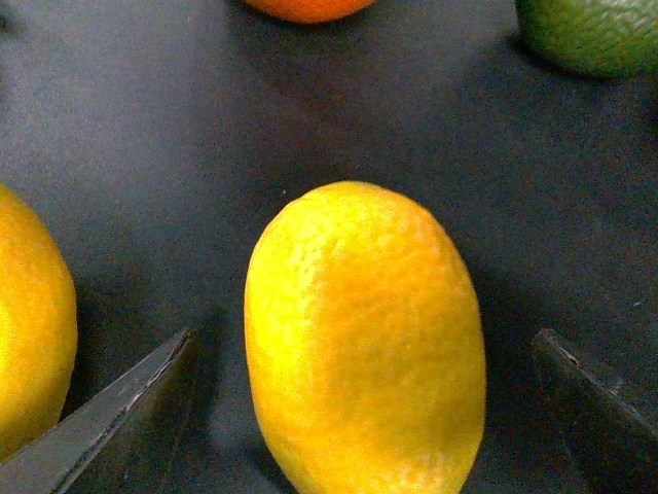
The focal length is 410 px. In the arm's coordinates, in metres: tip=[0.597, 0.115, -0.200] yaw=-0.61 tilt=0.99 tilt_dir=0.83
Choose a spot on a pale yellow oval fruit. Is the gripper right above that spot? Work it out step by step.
Pale yellow oval fruit: at (364, 331)
Spot straight below the gripper: (360, 344)
Gap right in the image ≈ -0.006 m
Gap up in the image ≈ -0.003 m
Image right, in the arm's axes = (cos(yaw), sin(yaw)) = (cos(-0.61), sin(-0.61)) = (0.820, -0.573)
Image up, in the arm's axes = (-sin(yaw), cos(yaw)) = (0.573, 0.820)
Move = gap right × image right + gap up × image up = -0.006 × (0.820, -0.573) + (-0.003) × (0.573, 0.820) = (-0.007, 0.001) m
Target = tip + move = (0.597, 0.115) + (-0.007, 0.001) = (0.590, 0.116) m
Length of the move = √((-0.007)² + 0.001²) = 0.007 m
Lined up (within 0.02 m)? 0.007 < 0.02, so yes
